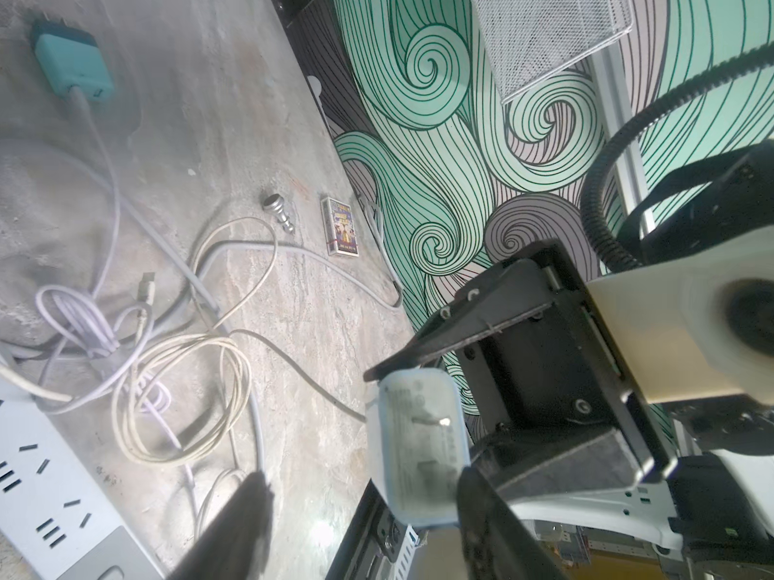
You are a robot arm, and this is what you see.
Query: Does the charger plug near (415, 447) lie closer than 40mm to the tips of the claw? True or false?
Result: True.
